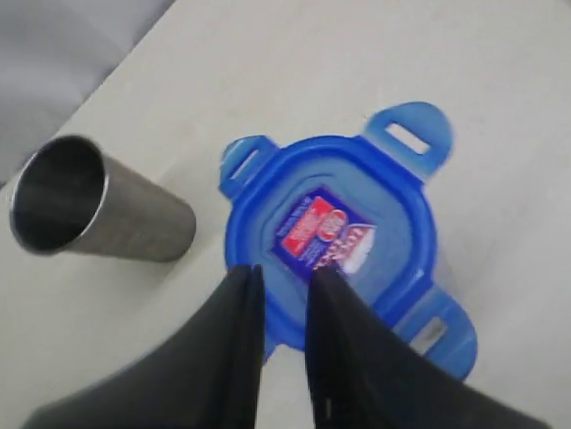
Measured from the camera, the farther of the spot at pixel column 360, row 366 and the steel cup at column 98, row 212 is the steel cup at column 98, row 212.
Checking the spot at pixel column 395, row 293 against the spot at pixel column 82, row 240, the farther from the camera turns out to be the spot at pixel column 82, row 240.
Between the spot at pixel column 526, row 318 and the spot at pixel column 174, row 150, the lens is nearest to the spot at pixel column 526, row 318.
Between the spot at pixel column 340, row 334 and the spot at pixel column 77, row 267, the one closer to the camera is the spot at pixel column 340, row 334.
The straight-line distance between the spot at pixel column 340, row 334 and the steel cup at column 98, row 212 is 26 centimetres.
